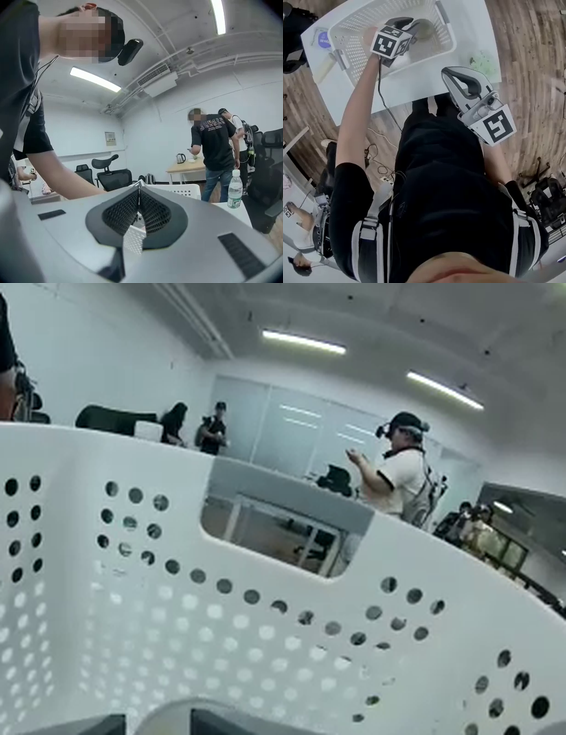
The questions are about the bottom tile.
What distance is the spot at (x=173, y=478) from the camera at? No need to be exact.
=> 138mm
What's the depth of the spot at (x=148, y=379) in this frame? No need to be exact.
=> 3579mm
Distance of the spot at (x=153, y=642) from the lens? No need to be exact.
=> 144mm
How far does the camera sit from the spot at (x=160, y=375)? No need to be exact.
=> 3880mm
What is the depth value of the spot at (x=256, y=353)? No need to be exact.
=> 5612mm
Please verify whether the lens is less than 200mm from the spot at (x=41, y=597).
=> Yes
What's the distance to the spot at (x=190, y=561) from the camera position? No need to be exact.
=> 141mm
